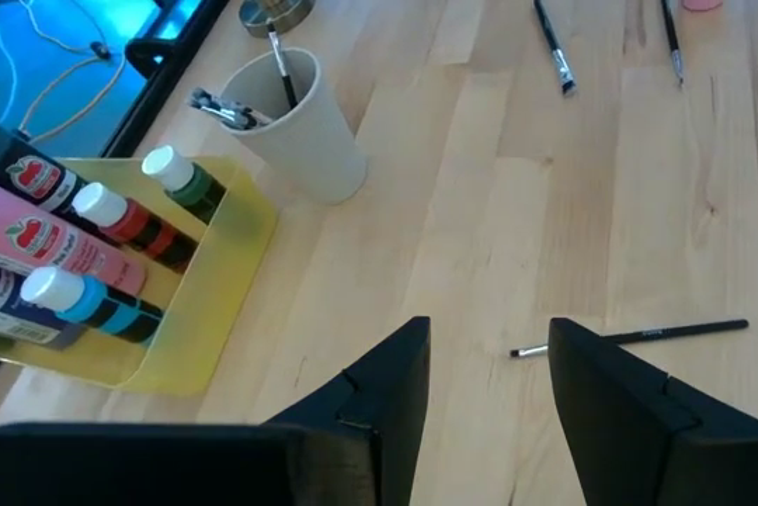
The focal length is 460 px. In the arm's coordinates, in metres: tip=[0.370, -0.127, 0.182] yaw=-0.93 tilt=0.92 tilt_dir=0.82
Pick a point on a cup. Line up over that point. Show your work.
Cup: at (303, 145)
Where the gripper would land: (536, 452)
Offset right in the image ≈ -0.140 m
Offset up in the image ≈ 0.197 m
Image right, in the arm's axes = (cos(yaw), sin(yaw)) = (cos(-0.93), sin(-0.93)) = (0.598, -0.802)
Image up, in the arm's axes = (-sin(yaw), cos(yaw)) = (0.802, 0.598)
Move = offset right × image right + offset up × image up = -0.140 × (0.598, -0.802) + 0.197 × (0.802, 0.598) = (0.074, 0.230) m
New position = tip + move = (0.370, -0.127) + (0.074, 0.230) = (0.444, 0.103) m
Length of the move = √(0.074² + 0.230²) = 0.242 m
Lined up before the move (within 0.02 m)? 0.242 ≥ 0.02, so no
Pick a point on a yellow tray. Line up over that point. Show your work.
Yellow tray: at (169, 366)
Where the gripper would land: (536, 452)
Offset right in the image ≈ -0.240 m
Offset up in the image ≈ 0.055 m
Image right, in the arm's axes = (cos(yaw), sin(yaw)) = (cos(-0.93), sin(-0.93)) = (0.598, -0.802)
Image up, in the arm's axes = (-sin(yaw), cos(yaw)) = (0.802, 0.598)
Move = offset right × image right + offset up × image up = -0.240 × (0.598, -0.802) + 0.055 × (0.802, 0.598) = (-0.099, 0.225) m
New position = tip + move = (0.370, -0.127) + (-0.099, 0.225) = (0.271, 0.098) m
Length of the move = √((-0.099)² + 0.225²) = 0.246 m
Lined up before the move (within 0.02 m)? 0.246 ≥ 0.02, so no
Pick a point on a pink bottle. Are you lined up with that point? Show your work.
Pink bottle: at (38, 241)
Where the gripper would land: (536, 452)
Offset right in the image ≈ -0.344 m
Offset up in the image ≈ 0.141 m
Image right, in the arm's axes = (cos(yaw), sin(yaw)) = (cos(-0.93), sin(-0.93)) = (0.598, -0.802)
Image up, in the arm's axes = (-sin(yaw), cos(yaw)) = (0.802, 0.598)
Move = offset right × image right + offset up × image up = -0.344 × (0.598, -0.802) + 0.141 × (0.802, 0.598) = (-0.093, 0.360) m
New position = tip + move = (0.370, -0.127) + (-0.093, 0.360) = (0.277, 0.233) m
Length of the move = √((-0.093)² + 0.360²) = 0.372 m
Lined up (within 0.02 m)? 0.372 ≥ 0.02, so no
